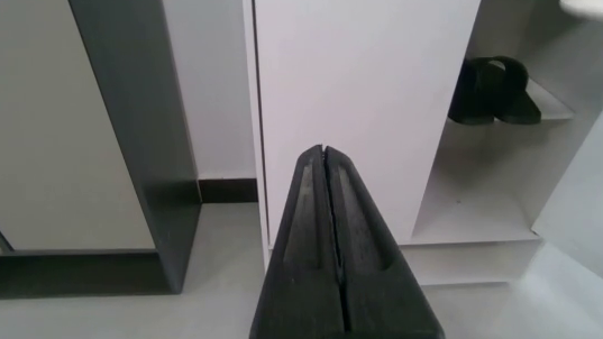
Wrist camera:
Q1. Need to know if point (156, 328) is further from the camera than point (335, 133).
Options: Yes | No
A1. Yes

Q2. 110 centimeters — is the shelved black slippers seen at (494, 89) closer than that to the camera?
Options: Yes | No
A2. Yes

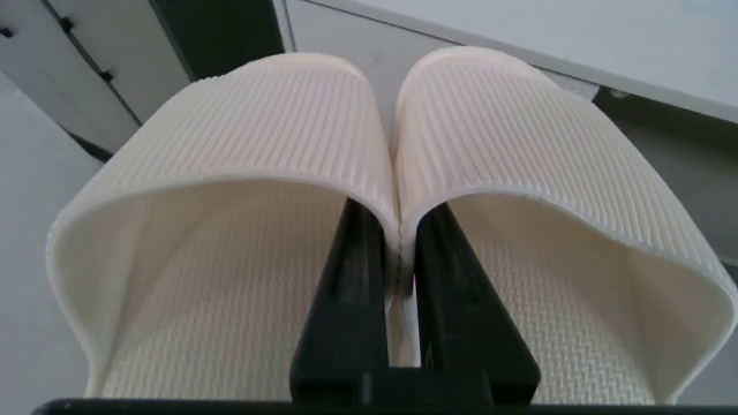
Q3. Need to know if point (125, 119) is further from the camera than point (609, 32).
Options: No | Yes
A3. Yes

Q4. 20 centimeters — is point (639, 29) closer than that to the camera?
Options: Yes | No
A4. No

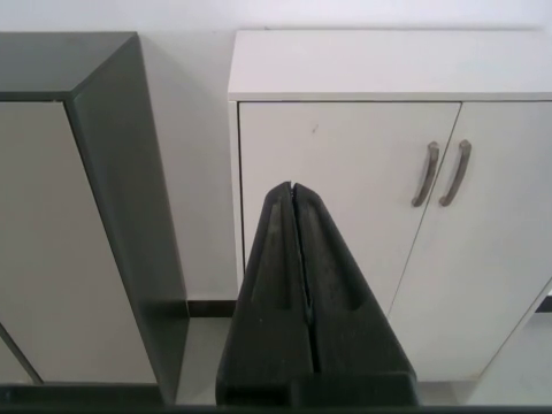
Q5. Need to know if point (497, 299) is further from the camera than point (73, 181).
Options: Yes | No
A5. Yes

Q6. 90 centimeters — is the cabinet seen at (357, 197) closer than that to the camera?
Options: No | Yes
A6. Yes

